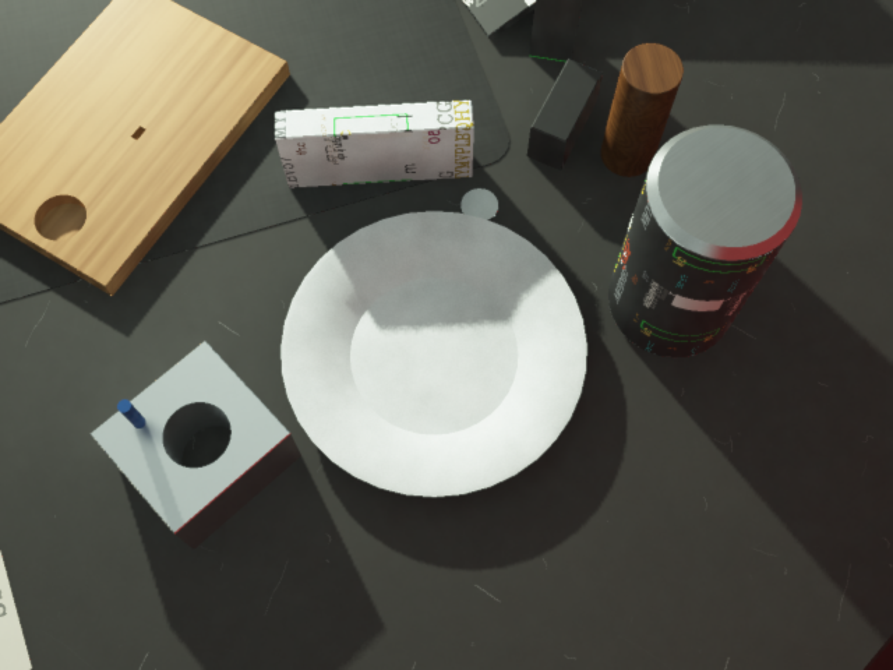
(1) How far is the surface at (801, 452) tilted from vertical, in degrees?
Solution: 90
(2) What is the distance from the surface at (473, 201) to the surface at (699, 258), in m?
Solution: 0.171
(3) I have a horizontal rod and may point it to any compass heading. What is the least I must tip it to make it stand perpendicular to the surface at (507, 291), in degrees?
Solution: 63
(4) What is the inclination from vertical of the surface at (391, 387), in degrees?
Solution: 90
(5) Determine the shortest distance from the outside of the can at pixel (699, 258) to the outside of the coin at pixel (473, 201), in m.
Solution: 0.072
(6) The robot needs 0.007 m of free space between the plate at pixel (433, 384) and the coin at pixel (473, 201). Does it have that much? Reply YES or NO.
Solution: YES
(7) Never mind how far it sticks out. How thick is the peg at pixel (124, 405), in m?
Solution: 0.006
